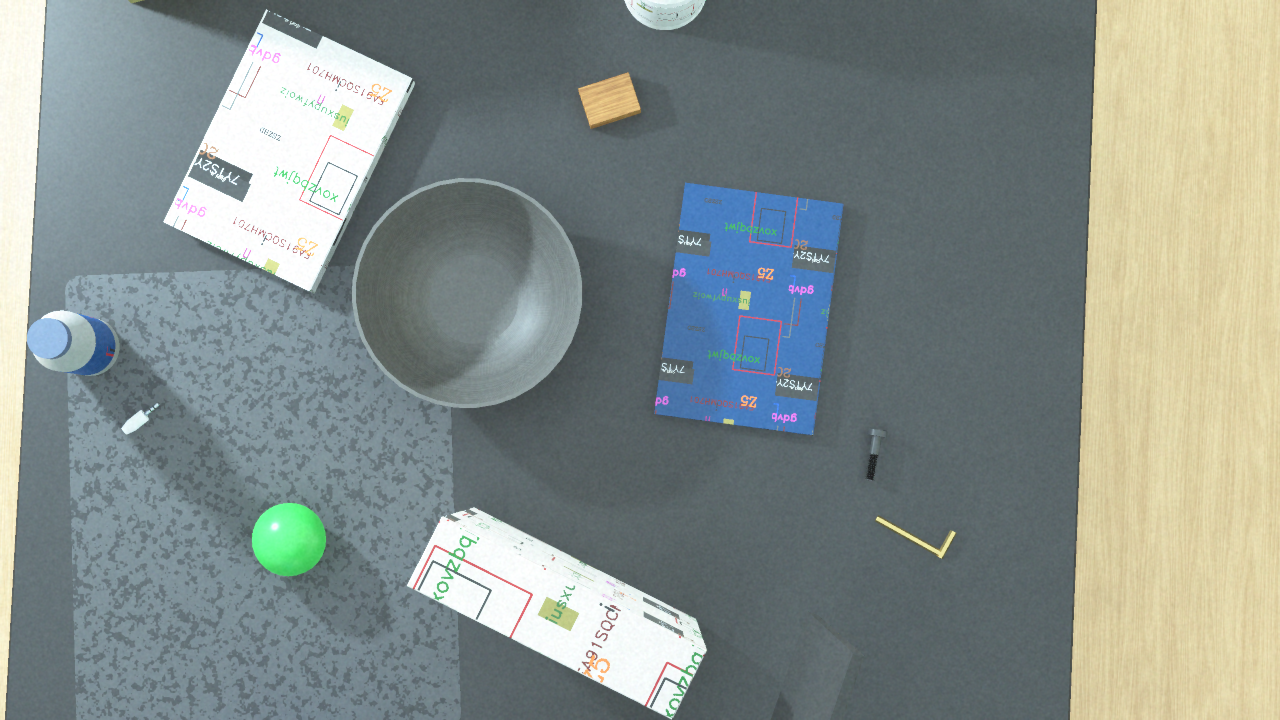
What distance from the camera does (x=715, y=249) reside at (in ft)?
6.073

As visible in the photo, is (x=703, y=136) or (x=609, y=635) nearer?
(x=609, y=635)

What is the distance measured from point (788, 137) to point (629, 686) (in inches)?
20.54

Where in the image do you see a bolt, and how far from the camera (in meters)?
(874,450), 1.844 meters

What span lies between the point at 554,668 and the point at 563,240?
33.8 centimetres

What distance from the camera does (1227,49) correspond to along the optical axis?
2.474 metres

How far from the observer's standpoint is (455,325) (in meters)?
1.856

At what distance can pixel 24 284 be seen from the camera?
97.02 inches

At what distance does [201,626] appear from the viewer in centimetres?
185.0

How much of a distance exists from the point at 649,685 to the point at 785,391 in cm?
37.2

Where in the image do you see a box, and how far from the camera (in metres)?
(561,608), 1.547 metres

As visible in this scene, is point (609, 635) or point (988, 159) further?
point (988, 159)

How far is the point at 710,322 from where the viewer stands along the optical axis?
1.848 metres

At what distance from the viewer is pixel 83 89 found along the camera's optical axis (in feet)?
6.128

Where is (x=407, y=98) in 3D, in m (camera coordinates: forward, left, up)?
(1.864, 0.185, 0.208)

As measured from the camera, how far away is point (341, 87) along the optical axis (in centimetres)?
184.2

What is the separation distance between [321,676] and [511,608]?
35.4 cm

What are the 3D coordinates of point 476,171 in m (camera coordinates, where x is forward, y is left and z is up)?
(1.865, 0.130, 0.150)
